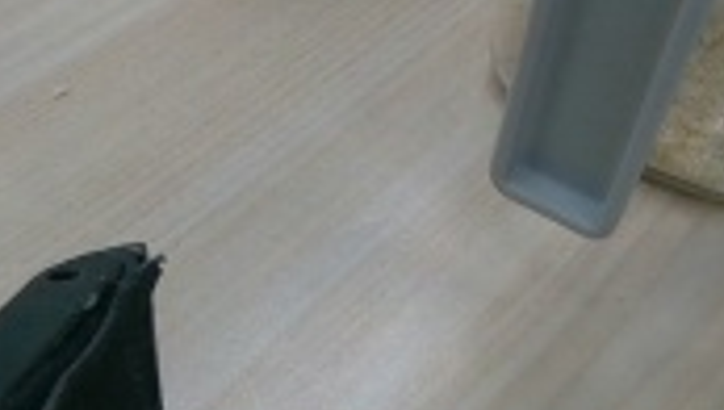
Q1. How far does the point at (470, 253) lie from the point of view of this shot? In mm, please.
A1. 168

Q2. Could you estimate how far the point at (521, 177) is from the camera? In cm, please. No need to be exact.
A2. 14

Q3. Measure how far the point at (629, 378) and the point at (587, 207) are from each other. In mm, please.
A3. 33

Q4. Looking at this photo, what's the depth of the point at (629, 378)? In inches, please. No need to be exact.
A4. 6

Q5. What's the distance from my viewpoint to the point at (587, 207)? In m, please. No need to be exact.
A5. 0.14

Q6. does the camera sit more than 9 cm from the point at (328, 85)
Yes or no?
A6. Yes.

